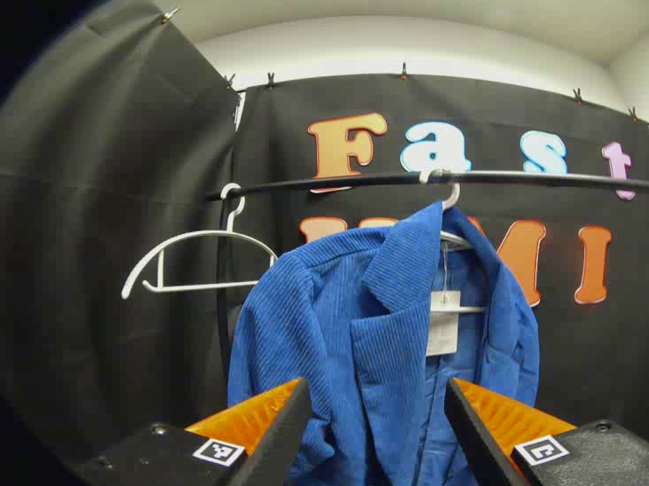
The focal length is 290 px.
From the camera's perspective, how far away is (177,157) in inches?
29.25

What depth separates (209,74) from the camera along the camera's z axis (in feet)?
2.727

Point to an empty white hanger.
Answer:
(197, 260)

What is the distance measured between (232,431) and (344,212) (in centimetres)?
80.4

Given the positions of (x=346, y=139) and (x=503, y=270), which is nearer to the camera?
(x=503, y=270)

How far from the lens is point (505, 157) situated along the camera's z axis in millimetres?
734

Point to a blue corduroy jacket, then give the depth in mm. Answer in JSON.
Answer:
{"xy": [374, 348], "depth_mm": 247}

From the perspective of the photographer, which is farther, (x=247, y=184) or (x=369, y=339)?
(x=247, y=184)

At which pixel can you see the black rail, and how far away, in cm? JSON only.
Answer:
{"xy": [525, 180], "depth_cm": 25.7}

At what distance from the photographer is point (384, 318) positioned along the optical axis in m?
0.250

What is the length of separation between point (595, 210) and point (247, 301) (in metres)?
1.041

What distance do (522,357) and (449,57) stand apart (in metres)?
1.212

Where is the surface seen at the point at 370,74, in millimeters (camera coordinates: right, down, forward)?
(138, -748, 910)

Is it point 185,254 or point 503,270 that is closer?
point 503,270

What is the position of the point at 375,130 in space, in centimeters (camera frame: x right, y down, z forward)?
(15.6, -42.9, 87.1)

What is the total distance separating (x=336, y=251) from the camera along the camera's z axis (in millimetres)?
264

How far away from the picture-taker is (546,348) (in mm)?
625

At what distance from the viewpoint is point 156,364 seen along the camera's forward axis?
595mm

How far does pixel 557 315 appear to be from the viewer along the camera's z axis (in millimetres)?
627

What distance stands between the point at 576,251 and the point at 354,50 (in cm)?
125.7
